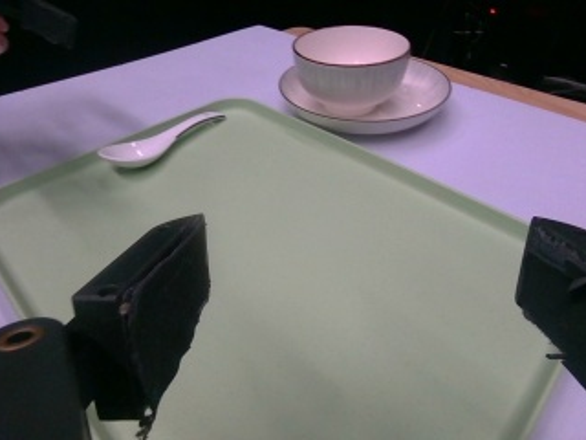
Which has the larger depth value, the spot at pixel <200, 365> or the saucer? The saucer
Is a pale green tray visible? Yes
